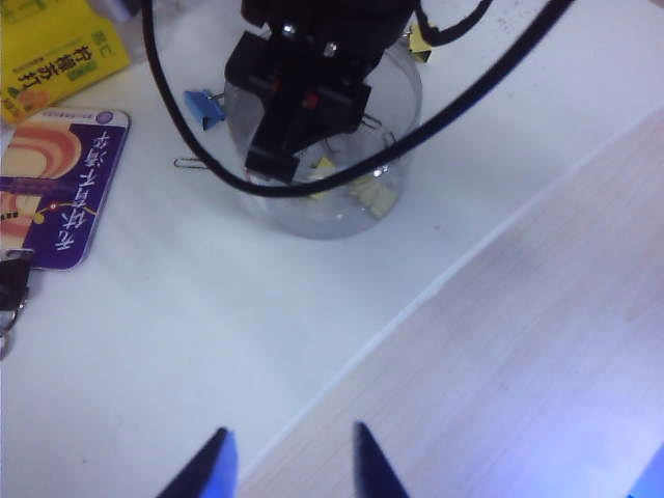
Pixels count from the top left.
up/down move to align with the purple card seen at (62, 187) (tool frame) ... 0.024 m down
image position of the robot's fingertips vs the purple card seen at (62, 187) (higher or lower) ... lower
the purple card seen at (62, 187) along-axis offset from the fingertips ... 0.196 m
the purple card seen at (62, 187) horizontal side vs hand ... left
